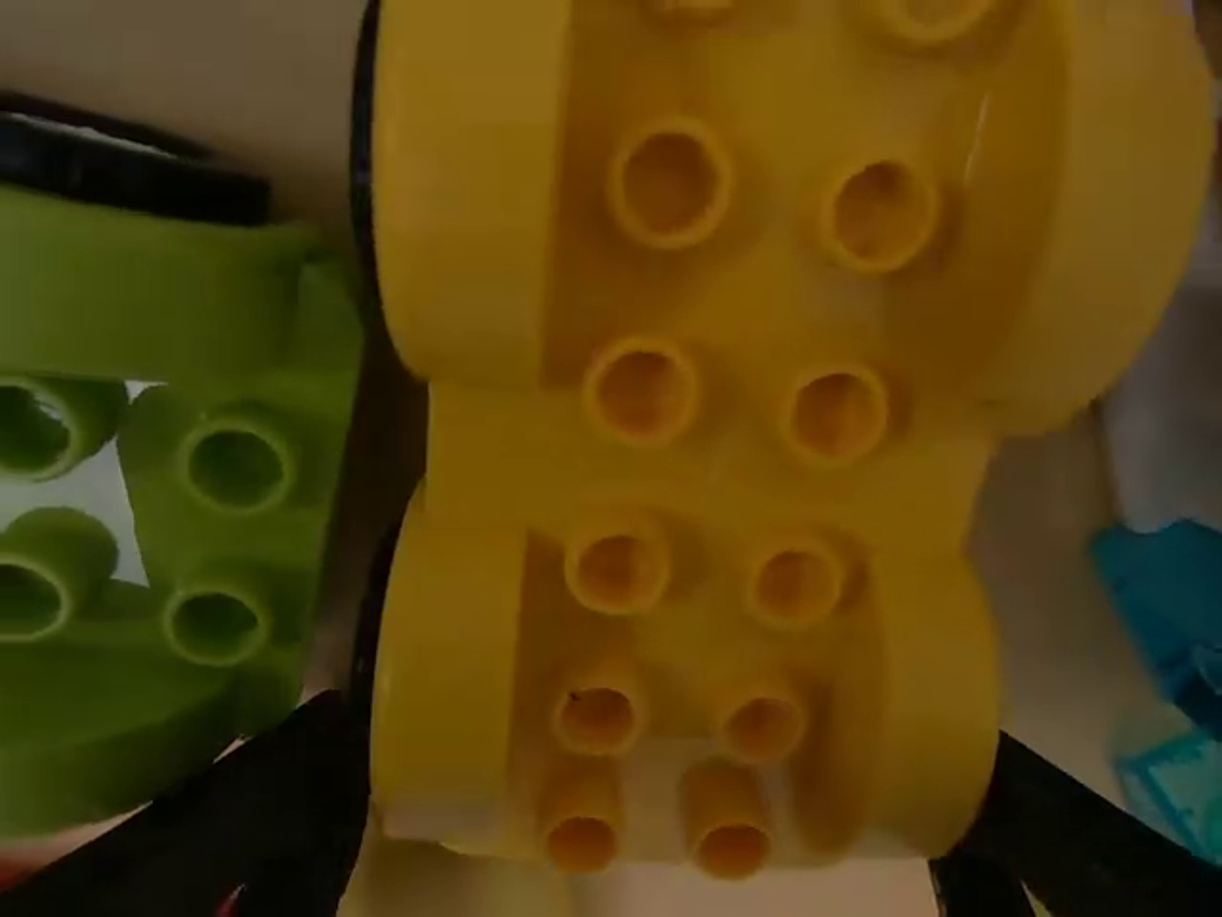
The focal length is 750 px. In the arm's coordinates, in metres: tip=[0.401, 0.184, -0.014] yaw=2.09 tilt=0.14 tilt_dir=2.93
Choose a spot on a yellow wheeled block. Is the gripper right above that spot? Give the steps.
Yellow wheeled block: pixel (707, 497)
Spot straight below the gripper: (631, 736)
Error right in the image: about 0.005 m
Error up in the image: about 0.040 m
Image right, in the arm's axes = (cos(yaw), sin(yaw)) = (cos(2.09), sin(2.09)) = (-0.496, 0.868)
Image up, in the arm's axes = (-sin(yaw), cos(yaw)) = (-0.868, -0.496)
Move = error right * image right + error up * image up = 0.005 * (-0.496, 0.868) + 0.040 * (-0.868, -0.496) = (-0.037, -0.015) m
Goal = tip + move = (0.401, 0.184) + (-0.037, -0.015) = (0.364, 0.169) m
Distance to move = sqrt((-0.037)^2 + (-0.015)^2) = 0.040 m
Lined up (within 0.02 m)? 0.040 >= 0.02, so no
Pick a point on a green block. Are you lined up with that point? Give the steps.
Green block: pixel (212, 308)
Spot straight below the gripper: (631, 736)
Error right in the image: about -0.033 m
Error up in the image: about 0.057 m
Image right, in the arm's axes = (cos(yaw), sin(yaw)) = (cos(2.09), sin(2.09)) = (-0.496, 0.868)
Image up, in the arm's axes = (-sin(yaw), cos(yaw)) = (-0.868, -0.496)
Move = error right * image right + error up * image up = -0.033 * (-0.496, 0.868) + 0.057 * (-0.868, -0.496) = (-0.033, -0.057) m
Goal = tip + move = (0.401, 0.184) + (-0.033, -0.057) = (0.368, 0.127) m
Distance to move = sqrt((-0.033)^2 + (-0.057)^2) = 0.066 m
Lined up (within 0.02 m)? 0.066 >= 0.02, so no
